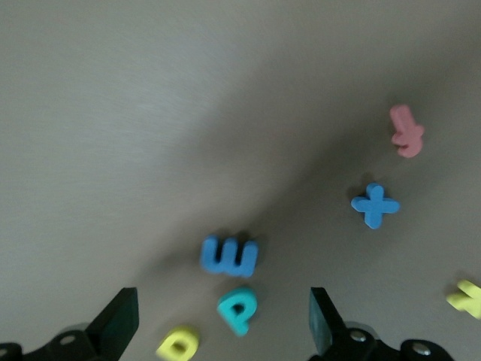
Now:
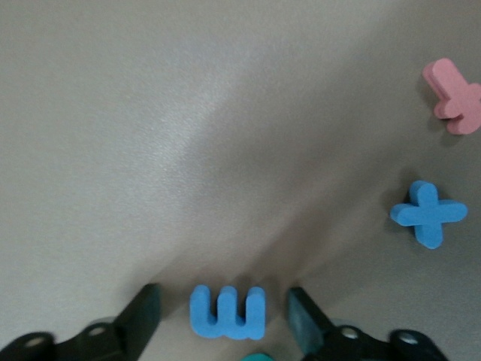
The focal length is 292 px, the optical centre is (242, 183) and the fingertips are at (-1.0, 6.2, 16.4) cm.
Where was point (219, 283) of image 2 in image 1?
[225, 233]
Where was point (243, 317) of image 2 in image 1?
[239, 261]
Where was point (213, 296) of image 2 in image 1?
[219, 243]
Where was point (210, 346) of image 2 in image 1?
[212, 278]
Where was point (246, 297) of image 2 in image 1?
[244, 247]
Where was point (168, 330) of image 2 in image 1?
[182, 266]
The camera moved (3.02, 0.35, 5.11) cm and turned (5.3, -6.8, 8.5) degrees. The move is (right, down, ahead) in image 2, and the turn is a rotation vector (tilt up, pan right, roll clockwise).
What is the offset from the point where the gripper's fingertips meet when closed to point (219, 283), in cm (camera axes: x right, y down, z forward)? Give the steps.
Same point in image 1: (225, 233)
Lens distortion: small
Corrected for the turn = (225, 233) rotated by (-5.3, 6.8, -8.5) degrees = (269, 261)
Parallax in x = 269 - 219 = 50 px
Pixels from centre = 269 - 242 = 27 px
Depth = (focal length · move right - pixels from centre · move ahead) / parallax = (292 · 3.02 - 27 · 5.11) / 50 = (881.84 - 137.97) / 50 = 743.87 / 50 = 14.9 cm
Right of the camera = (x - centre x) · depth / focal length = (219 - 242) · 14.9 / 292 = -1.2 cm
Down from the camera = (y - centre y) · depth / focal length = (283 - 183) · 14.9 / 292 = 5.1 cm
From the fingertips = (right, down, depth) - fingertips = (-1.2, 5.1, 14.9) - (-1.0, 6.2, 16.4) = (-0.2, -1.1, -1.5) cm
Between the fingers? maybe
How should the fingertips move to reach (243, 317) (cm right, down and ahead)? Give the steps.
Same point in image 1: (239, 261)
Lens distortion: small
Corrected for the turn = (239, 261) rotated by (-5.3, 6.8, -8.5) degrees = (288, 288)
Parallax in x = 288 - 243 = 45 px
Pixels from centre = 288 - 242 = 46 px
Depth = (focal length · move right - pixels from centre · move ahead) / parallax = (292 · 3.02 - 46 · 5.11) / 45 = (881.84 - 235.06) / 45 = 646.78 / 45 = 14.4 cm
Right of the camera = (x - centre x) · depth / focal length = (243 - 242) · 14.4 / 292 = 0.0 cm
Down from the camera = (y - centre y) · depth / focal length = (317 - 183) · 14.4 / 292 = 6.6 cm
From the fingertips = (right, down, depth) - fingertips = (0.0, 6.6, 14.4) - (-1.0, 6.2, 16.4) = (1.0, 0.4, -2.0) cm
Between the fingers? yes
